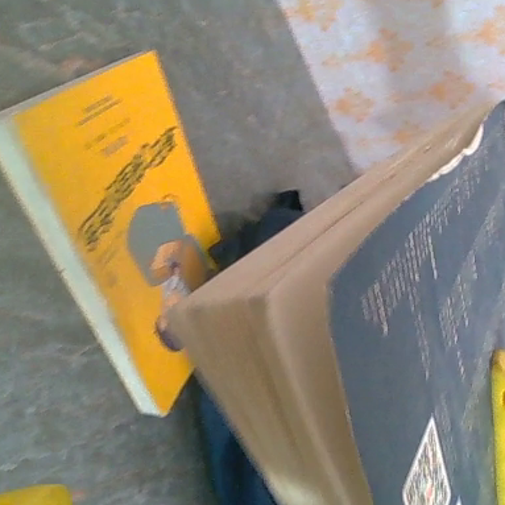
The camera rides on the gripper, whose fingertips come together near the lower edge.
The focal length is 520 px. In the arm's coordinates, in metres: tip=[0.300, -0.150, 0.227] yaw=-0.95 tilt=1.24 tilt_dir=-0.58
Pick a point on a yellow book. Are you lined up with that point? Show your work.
Yellow book: at (111, 199)
Spot straight below the gripper: (315, 497)
Error right in the image ~ 0.168 m (as if seen from straight overhead; perspective puts the point's pixel left of the landing spot)
Error up in the image ~ 0.078 m
Image right, in the arm's axes = (cos(yaw), sin(yaw)) = (cos(-0.95), sin(-0.95)) = (0.582, -0.813)
Image up, in the arm's axes = (-sin(yaw), cos(yaw)) = (0.813, 0.582)
Move = error right * image right + error up * image up = 0.168 * (0.582, -0.813) + 0.078 * (0.813, 0.582) = (0.161, -0.091) m
Goal = tip + move = (0.300, -0.150) + (0.161, -0.091) = (0.461, -0.241) m
Distance to move = sqrt(0.161**2 + (-0.091)**2) = 0.185 m
Lined up (within 0.02 m)? 0.185 >= 0.02, so no
